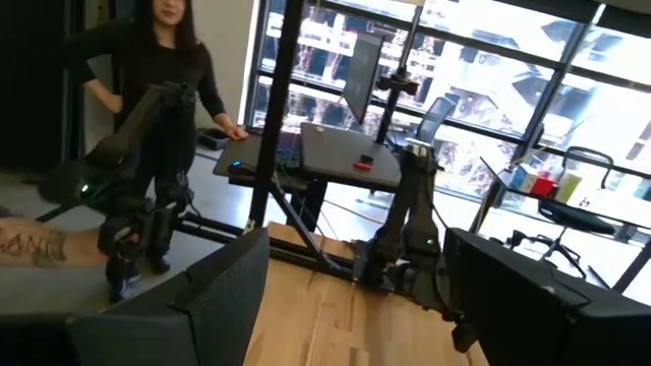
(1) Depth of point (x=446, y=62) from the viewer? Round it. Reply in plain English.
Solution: Measured from the camera, point (x=446, y=62) is 3.6 m away.
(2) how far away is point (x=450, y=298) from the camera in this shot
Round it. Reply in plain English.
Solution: Measured from the camera, point (x=450, y=298) is 0.5 m away.
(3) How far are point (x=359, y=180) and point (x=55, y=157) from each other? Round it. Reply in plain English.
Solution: Measured point to point, point (x=359, y=180) and point (x=55, y=157) are 2.4 m apart.
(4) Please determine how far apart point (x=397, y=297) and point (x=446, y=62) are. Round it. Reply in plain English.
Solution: The real-world distance between point (x=397, y=297) and point (x=446, y=62) is approximately 3.3 m.
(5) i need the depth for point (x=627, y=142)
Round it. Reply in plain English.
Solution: Point (x=627, y=142) sits 3.6 m from the camera.
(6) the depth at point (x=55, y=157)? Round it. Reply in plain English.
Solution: The camera sees point (x=55, y=157) at a depth of 2.4 m.
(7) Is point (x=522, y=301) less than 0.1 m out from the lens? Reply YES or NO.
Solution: YES
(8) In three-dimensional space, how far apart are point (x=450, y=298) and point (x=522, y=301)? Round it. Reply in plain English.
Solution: The distance separating point (x=450, y=298) and point (x=522, y=301) is roughly 0.5 m.
